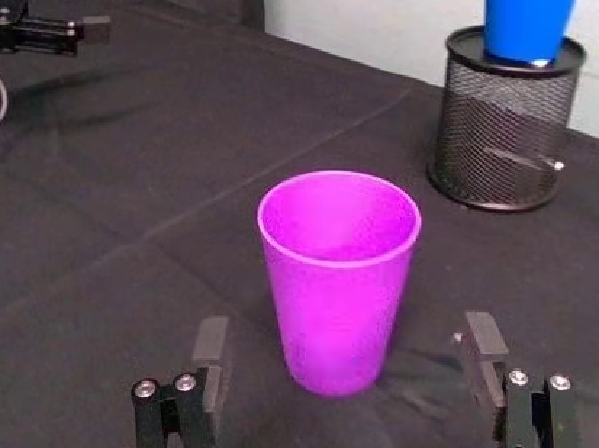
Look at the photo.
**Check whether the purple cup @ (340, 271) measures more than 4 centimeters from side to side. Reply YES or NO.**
YES

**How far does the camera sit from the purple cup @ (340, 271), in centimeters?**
19.6

